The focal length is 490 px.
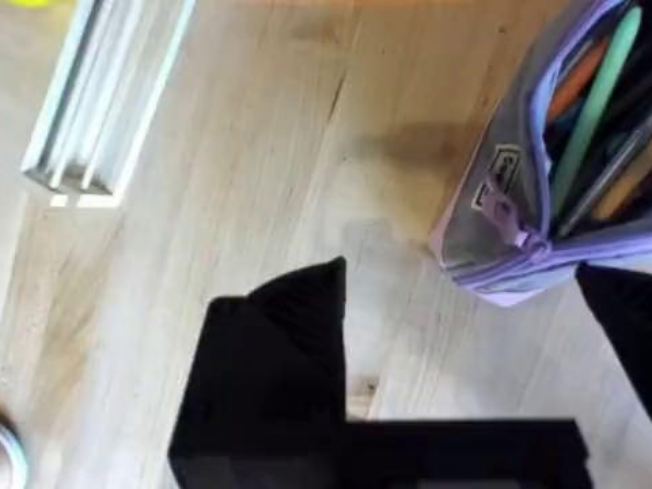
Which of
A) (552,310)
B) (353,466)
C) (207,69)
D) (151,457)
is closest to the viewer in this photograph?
(353,466)

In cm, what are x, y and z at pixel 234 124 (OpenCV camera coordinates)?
(-6.6, -8.7, 36.3)

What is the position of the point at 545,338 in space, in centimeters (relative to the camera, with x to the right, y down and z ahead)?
(14.1, 6.1, 31.2)

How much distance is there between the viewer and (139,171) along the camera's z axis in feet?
1.272

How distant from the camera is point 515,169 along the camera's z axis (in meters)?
0.245

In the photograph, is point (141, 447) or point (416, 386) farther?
point (141, 447)

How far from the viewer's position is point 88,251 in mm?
404

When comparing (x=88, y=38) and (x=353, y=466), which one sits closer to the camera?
(x=353, y=466)

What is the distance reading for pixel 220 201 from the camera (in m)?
0.369

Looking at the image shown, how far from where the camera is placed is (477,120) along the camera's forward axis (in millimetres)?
316

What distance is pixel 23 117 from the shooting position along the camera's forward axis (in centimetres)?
34.5

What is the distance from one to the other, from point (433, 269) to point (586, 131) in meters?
0.123

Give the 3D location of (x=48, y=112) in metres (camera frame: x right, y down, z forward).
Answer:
(-0.186, -0.089, 0.342)

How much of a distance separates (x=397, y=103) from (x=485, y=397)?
0.204 m

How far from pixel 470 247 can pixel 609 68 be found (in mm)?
118

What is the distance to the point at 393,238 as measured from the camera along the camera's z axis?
1.099 feet

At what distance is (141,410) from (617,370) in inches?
13.62

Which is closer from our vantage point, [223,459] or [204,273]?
[223,459]

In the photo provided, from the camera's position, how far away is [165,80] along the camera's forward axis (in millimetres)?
377

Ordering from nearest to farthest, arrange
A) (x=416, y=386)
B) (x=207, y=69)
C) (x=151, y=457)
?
(x=416, y=386)
(x=207, y=69)
(x=151, y=457)

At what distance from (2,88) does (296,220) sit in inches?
8.70

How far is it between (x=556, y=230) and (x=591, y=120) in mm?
63

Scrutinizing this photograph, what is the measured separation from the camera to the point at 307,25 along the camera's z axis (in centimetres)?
34.4
